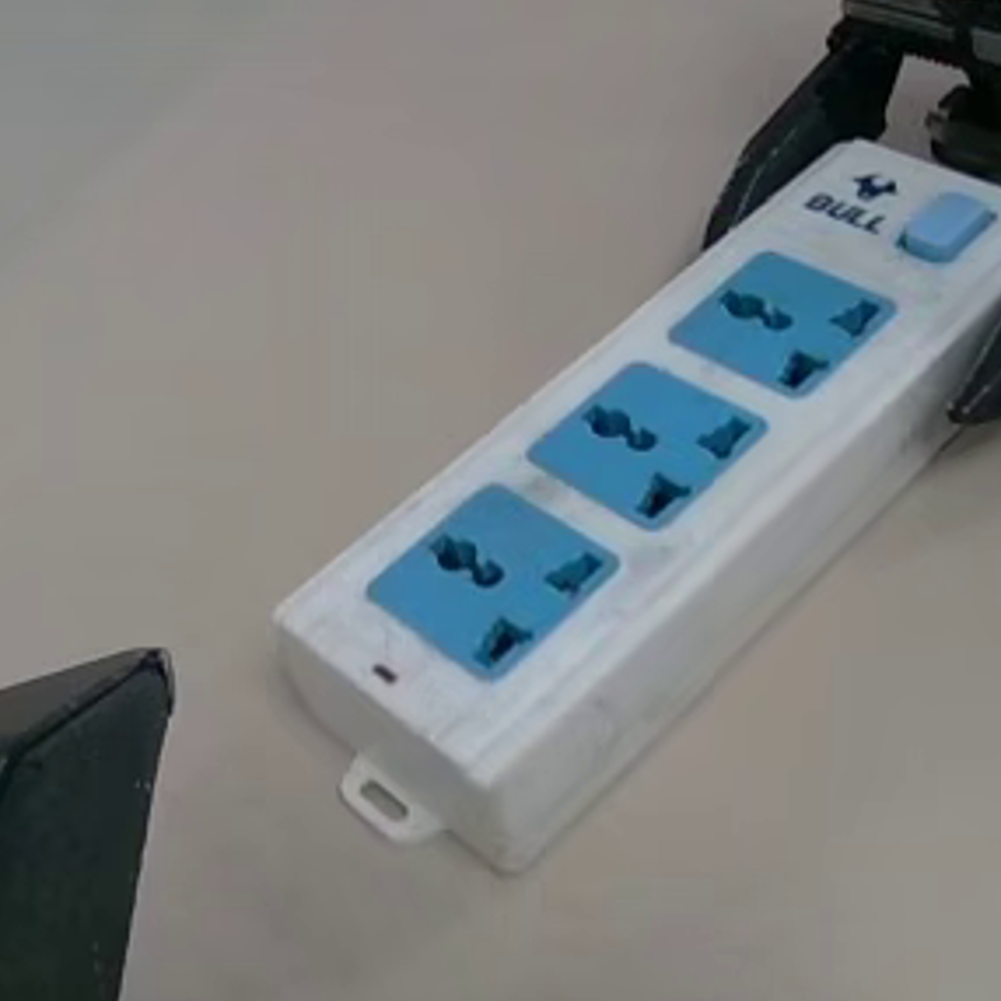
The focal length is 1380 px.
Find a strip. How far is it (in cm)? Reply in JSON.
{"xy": [670, 470], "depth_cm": 25.6}
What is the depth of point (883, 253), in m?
0.282
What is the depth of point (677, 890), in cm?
23.5
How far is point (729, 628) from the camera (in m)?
0.254
